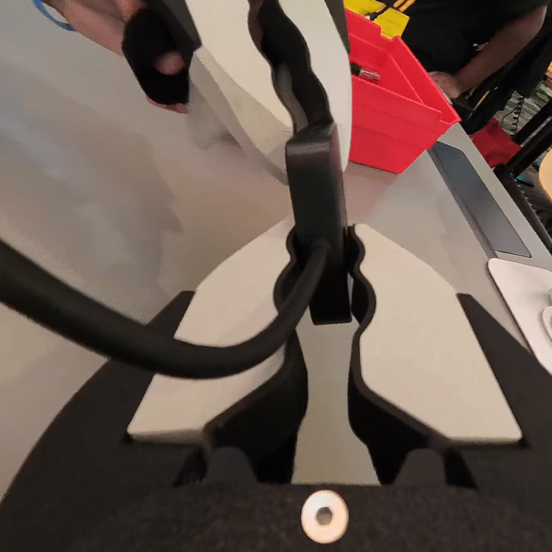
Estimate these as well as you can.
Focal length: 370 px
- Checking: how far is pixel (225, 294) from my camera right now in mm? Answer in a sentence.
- By my estimate, pixel (225, 294) is 95 millimeters from the camera.
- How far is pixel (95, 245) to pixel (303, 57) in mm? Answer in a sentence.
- Going straight from pixel (95, 245) to pixel (303, 57) covers 183 millimeters.
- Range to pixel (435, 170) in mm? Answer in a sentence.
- In this image, the depth of pixel (435, 170) is roughly 548 millimeters.
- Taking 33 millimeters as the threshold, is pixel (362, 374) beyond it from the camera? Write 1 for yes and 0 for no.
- 1
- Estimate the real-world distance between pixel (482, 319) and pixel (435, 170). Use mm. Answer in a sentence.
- The straight-line distance between pixel (482, 319) and pixel (435, 170) is 540 millimeters.
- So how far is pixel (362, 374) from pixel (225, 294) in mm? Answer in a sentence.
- distance from pixel (362, 374) to pixel (225, 294) is roughly 40 millimeters
